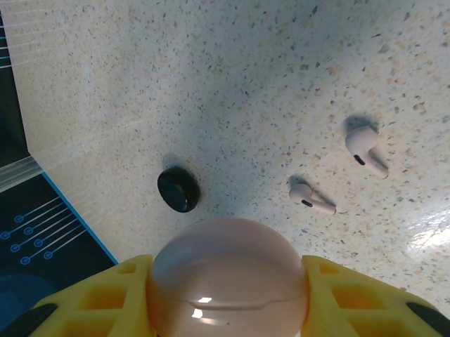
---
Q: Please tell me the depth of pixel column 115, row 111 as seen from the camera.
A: 30.6cm
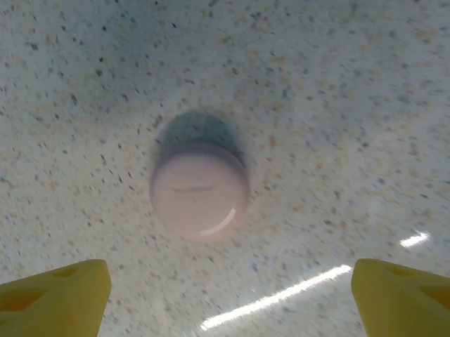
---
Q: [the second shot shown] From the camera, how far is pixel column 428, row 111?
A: 12.5cm
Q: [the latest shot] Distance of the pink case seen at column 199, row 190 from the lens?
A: 12.6cm
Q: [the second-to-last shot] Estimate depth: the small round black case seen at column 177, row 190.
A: 26.9cm
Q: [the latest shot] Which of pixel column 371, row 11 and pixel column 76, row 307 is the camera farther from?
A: Pixel column 371, row 11
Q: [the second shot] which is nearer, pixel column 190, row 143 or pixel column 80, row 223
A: Pixel column 190, row 143
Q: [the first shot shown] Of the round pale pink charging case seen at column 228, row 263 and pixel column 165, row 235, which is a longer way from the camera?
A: Pixel column 165, row 235
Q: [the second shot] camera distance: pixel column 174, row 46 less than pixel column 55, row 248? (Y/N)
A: Y
